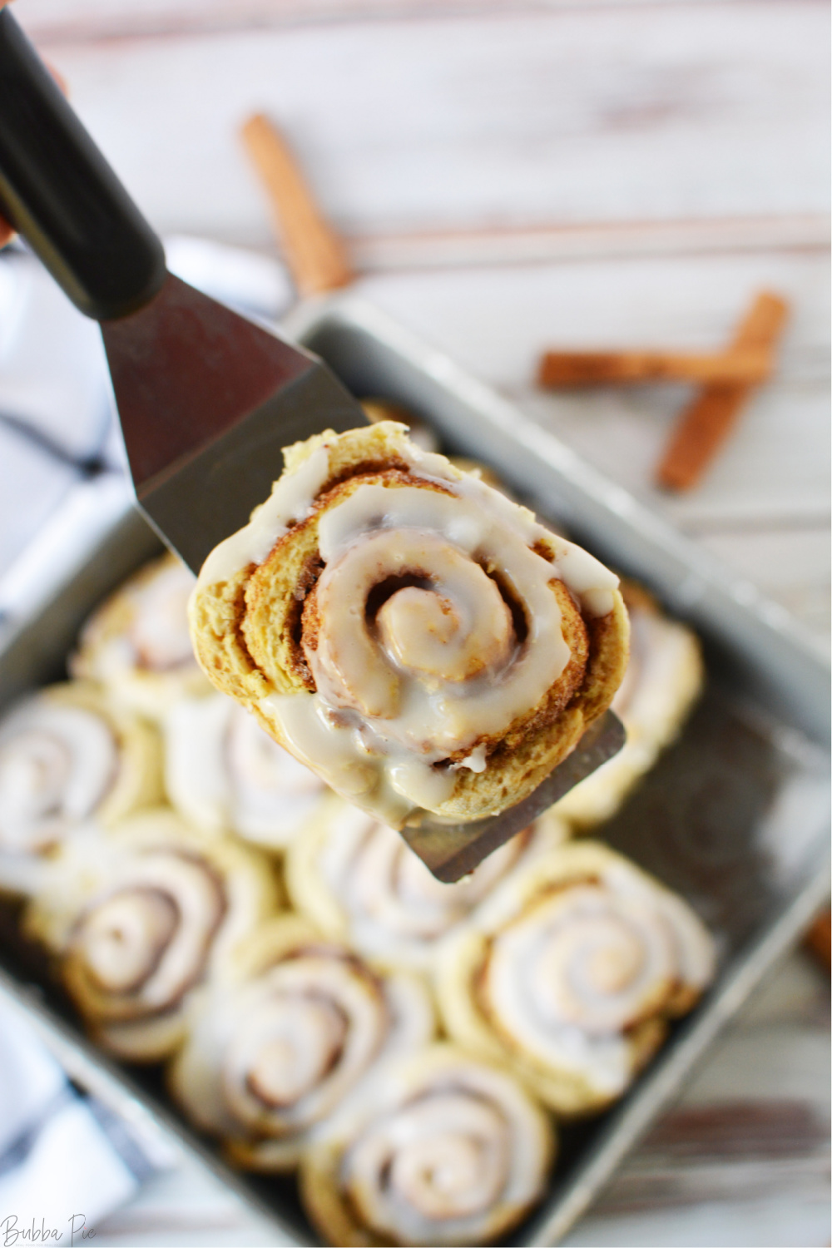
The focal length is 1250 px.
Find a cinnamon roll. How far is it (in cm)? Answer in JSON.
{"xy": [411, 628], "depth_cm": 20.3}
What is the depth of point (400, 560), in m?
0.208
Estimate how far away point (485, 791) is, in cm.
21.2
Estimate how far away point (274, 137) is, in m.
0.430
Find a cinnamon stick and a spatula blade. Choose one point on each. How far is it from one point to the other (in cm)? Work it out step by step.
Cinnamon stick: at (652, 367), depth ≈ 40.3 cm
Spatula blade: at (211, 412), depth ≈ 26.0 cm
Difference in the image plane ≈ 12.5 cm
Depth difference = 40.3 − 26.0 = 14.3 cm
Total distance = √(difference in the image plane² + depth difference²) = √(12.5² + 14.3²) = 19.0 cm
